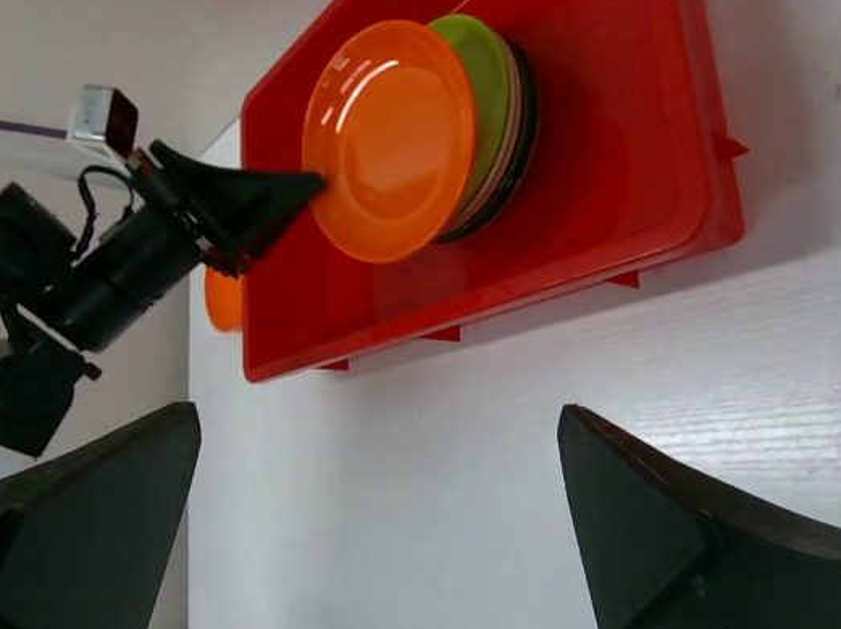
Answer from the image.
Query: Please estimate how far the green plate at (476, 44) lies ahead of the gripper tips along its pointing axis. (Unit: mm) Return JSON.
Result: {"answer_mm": 320}
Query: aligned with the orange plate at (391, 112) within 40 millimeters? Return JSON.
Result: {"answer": false}
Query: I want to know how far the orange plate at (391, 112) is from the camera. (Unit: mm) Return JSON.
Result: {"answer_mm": 422}
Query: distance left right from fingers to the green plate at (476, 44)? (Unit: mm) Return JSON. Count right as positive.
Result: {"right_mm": 53}
